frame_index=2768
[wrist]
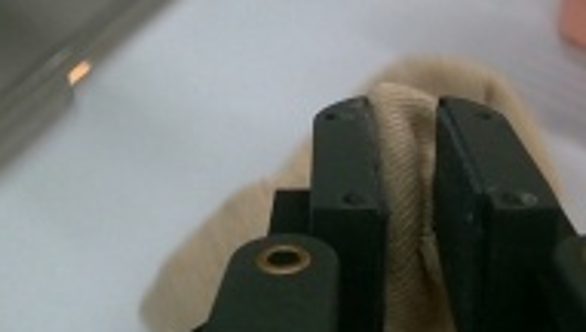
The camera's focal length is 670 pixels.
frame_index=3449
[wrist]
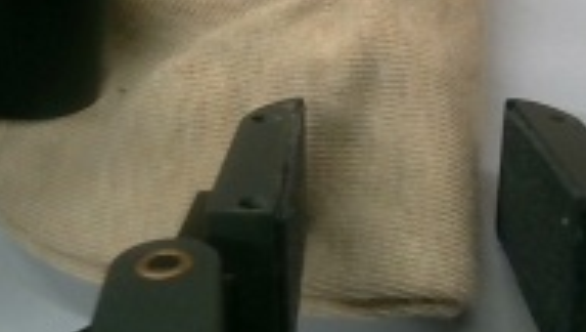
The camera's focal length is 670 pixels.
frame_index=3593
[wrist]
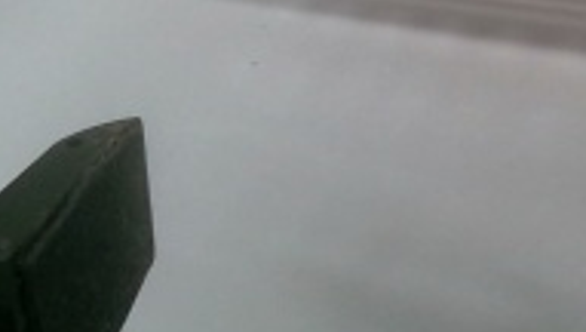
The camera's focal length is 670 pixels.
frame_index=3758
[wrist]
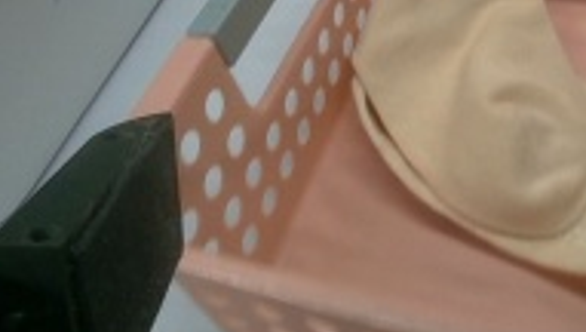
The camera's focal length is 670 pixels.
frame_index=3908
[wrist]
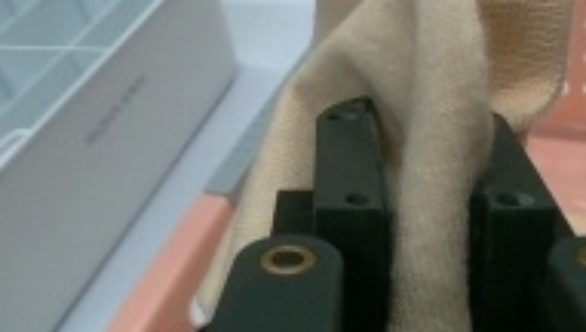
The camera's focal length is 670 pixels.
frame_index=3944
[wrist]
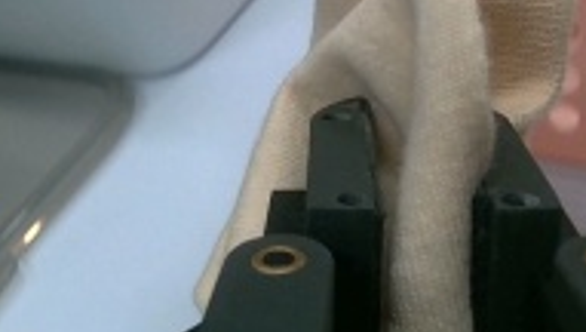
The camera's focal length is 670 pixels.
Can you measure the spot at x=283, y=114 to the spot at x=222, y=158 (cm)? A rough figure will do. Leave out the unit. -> 15
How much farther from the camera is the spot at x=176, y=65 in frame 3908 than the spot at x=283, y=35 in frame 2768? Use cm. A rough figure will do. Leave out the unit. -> 12
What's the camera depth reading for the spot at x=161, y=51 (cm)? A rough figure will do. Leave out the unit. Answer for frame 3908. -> 31
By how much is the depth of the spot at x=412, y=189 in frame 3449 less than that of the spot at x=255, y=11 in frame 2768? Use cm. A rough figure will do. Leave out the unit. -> 12
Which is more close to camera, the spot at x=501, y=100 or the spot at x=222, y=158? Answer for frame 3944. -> spot at x=501, y=100
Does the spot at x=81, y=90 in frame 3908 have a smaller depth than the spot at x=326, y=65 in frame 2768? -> No
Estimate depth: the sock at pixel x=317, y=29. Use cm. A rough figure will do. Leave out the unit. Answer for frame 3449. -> 10
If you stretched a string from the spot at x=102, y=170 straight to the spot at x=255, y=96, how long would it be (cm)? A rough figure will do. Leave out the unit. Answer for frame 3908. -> 11
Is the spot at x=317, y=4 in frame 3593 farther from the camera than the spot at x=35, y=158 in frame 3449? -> Yes
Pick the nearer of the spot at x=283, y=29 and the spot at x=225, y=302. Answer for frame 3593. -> spot at x=225, y=302
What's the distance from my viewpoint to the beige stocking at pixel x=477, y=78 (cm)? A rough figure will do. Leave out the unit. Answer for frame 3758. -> 22
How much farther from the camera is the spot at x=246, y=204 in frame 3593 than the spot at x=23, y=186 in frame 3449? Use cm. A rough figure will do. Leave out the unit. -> 3
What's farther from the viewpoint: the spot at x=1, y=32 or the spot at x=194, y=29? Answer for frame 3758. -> spot at x=1, y=32
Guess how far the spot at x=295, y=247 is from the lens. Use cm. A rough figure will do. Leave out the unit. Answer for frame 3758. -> 23
